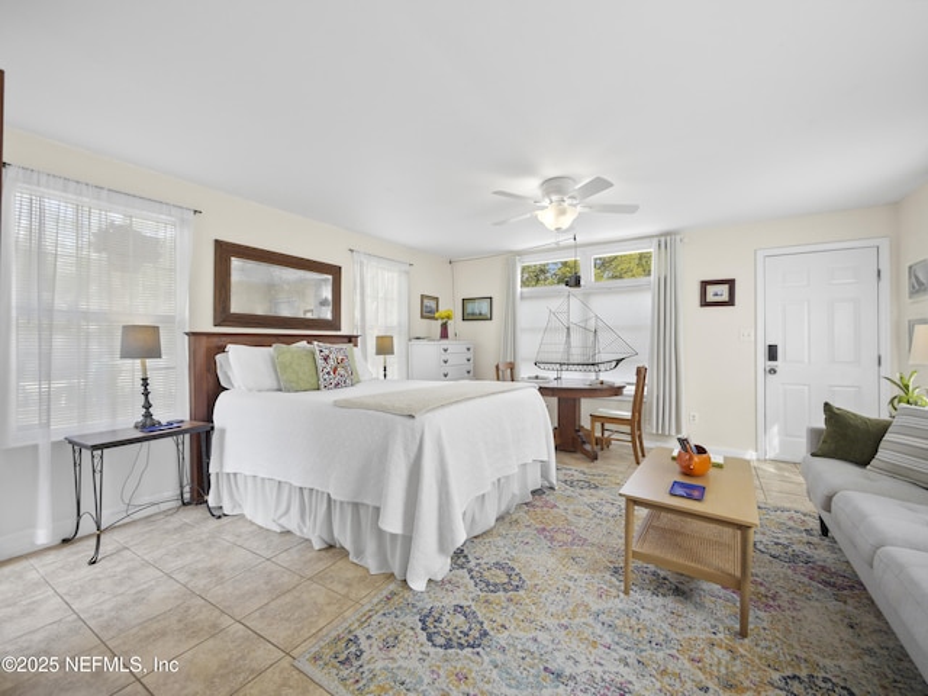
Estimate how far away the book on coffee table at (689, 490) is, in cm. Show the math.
Opposite edges: (670, 486), (705, 494)
Physical span ≈ 16.5 cm
Span in the image = √((705 − 670)² + (494 − 486)²) = 36 px
Focal length ≈ 410 px
Depth = focal length × physical span ÷ span in the image = 410 × 16.5 ÷ 36 = 187.9 cm
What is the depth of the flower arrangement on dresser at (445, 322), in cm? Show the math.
Opposite edges: (445, 308), (445, 339)
Physical span ≈ 39.5 cm
Span in the image = 339 − 308 = 31 px
Depth = focal length × physical span ÷ span in the image = 410 × 39.5 ÷ 31 = 522.4 cm
